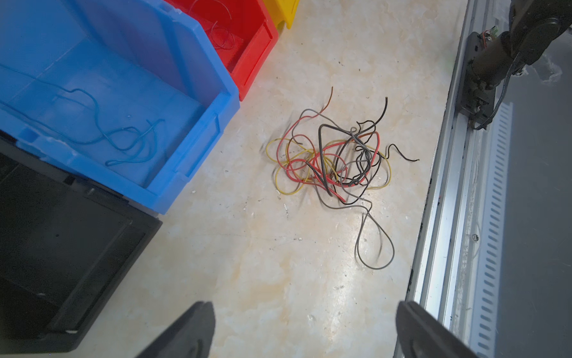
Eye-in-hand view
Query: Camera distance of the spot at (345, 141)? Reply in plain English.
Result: Its depth is about 12 inches.
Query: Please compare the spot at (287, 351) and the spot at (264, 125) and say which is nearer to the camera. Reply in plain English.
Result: It looks like the spot at (287, 351) is nearer.
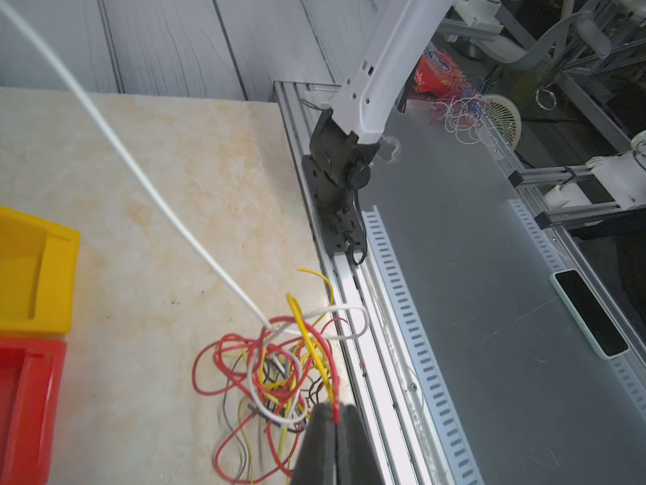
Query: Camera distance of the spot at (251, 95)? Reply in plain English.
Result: Its depth is about 24 inches.
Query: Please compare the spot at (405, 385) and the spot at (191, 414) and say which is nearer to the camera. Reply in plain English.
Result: It looks like the spot at (191, 414) is nearer.
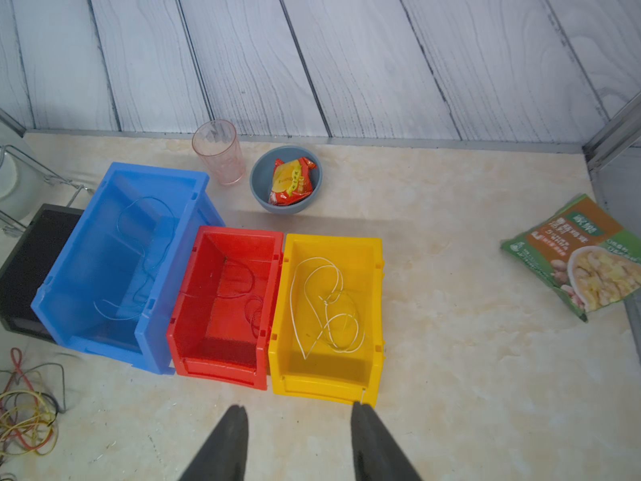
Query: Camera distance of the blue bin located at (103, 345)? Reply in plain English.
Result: Its depth is about 12 inches.
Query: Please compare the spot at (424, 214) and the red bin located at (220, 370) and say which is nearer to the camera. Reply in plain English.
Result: It looks like the red bin located at (220, 370) is nearer.
